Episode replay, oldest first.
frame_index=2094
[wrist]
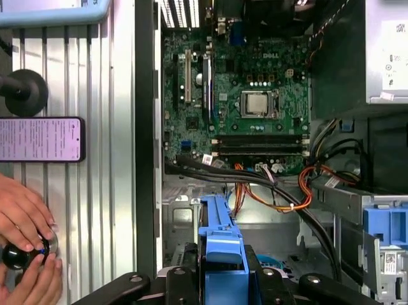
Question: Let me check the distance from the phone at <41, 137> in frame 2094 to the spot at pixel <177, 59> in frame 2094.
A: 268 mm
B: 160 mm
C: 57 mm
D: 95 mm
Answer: A

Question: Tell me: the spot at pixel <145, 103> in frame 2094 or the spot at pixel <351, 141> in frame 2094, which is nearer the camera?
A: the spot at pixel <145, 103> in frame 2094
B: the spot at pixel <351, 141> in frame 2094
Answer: A

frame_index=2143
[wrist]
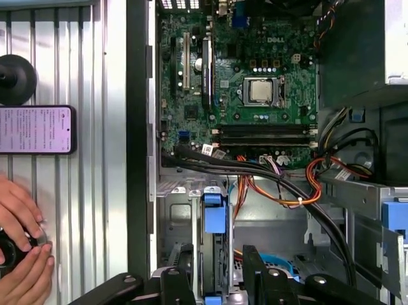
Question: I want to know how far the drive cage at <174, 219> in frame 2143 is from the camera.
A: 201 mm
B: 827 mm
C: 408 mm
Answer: C

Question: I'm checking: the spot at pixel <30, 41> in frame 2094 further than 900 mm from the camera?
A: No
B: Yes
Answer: A

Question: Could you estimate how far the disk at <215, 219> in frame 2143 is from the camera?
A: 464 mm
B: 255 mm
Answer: B

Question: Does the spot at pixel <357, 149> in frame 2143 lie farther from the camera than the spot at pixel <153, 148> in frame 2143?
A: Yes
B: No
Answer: A

